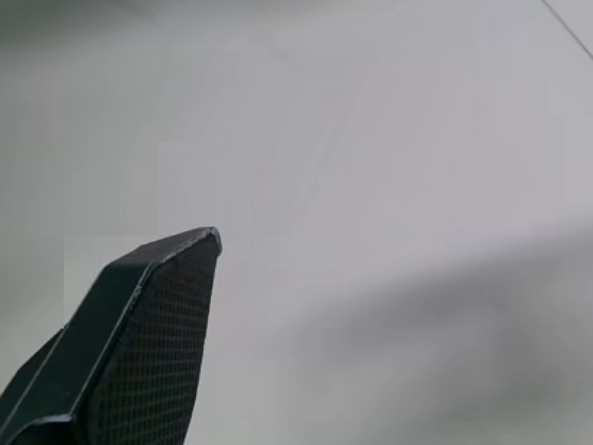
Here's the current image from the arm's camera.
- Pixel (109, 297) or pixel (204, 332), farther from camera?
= pixel (204, 332)
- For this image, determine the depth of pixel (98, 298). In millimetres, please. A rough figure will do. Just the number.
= 72
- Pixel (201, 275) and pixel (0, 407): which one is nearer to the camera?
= pixel (0, 407)
